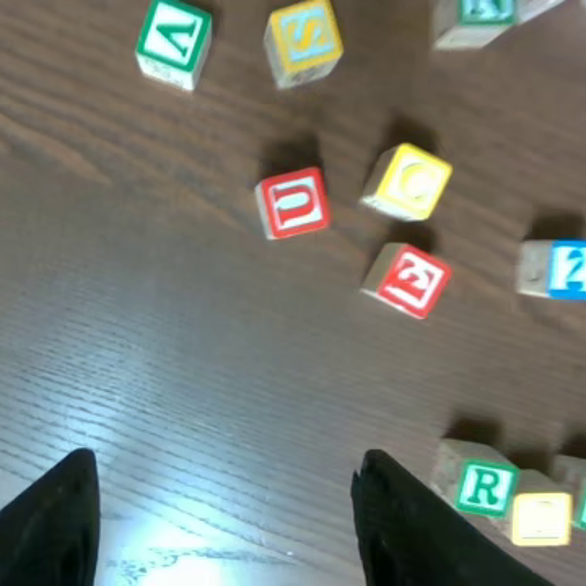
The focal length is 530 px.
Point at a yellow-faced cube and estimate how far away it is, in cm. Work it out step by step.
Pixel: (409, 178)
Opposite edges: (374, 167), (438, 199)
Apparent span = √((438 − 374)² + (199 − 167)²) = 72 px
Actual span ≈ 3.6 cm
Depth = focal length × actual span ÷ apparent span = 530 × 3.6 ÷ 72 = 26.5 cm
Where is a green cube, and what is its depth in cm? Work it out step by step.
Pixel: (181, 41)
Opposite edges: (141, 32), (206, 54)
Apparent span = √((206 − 141)² + (54 − 32)²) = 69 px
Actual span ≈ 3.3 cm
Depth = focal length × actual span ÷ apparent span = 530 × 3.3 ÷ 69 = 25.3 cm
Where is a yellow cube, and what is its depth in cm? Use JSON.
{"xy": [301, 39], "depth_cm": 25.7}
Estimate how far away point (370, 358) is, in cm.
30.4
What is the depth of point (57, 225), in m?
0.29
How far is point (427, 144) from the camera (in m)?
0.29
